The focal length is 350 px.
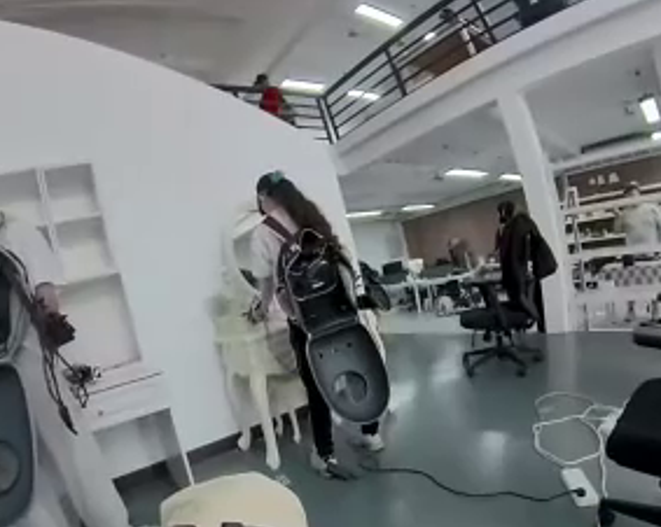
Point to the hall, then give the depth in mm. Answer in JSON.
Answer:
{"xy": [302, 313], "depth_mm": 1572}

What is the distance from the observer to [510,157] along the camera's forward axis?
6.01 metres

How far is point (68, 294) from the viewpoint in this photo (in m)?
1.42

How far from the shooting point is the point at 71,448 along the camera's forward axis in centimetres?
84.9

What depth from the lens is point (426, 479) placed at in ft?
4.77

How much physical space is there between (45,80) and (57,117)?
0.29 meters

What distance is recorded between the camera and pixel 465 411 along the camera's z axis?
213.7 centimetres

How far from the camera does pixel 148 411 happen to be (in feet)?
4.01

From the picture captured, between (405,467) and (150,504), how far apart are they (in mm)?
1328

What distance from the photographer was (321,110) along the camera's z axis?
5311mm

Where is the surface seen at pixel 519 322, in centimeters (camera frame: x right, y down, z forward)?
(140.4, 37.7, 261.1)

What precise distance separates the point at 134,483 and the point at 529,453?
2129mm

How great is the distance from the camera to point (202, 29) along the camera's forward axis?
5630 mm

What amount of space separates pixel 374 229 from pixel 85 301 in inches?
291.70

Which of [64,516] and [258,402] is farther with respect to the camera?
[258,402]

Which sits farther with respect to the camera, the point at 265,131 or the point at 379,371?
the point at 265,131

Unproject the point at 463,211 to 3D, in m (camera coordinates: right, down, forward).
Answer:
(2.788, -1.133, 7.802)

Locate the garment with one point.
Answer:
(246, 504)

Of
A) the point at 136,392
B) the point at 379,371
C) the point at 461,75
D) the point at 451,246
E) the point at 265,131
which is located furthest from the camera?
the point at 451,246
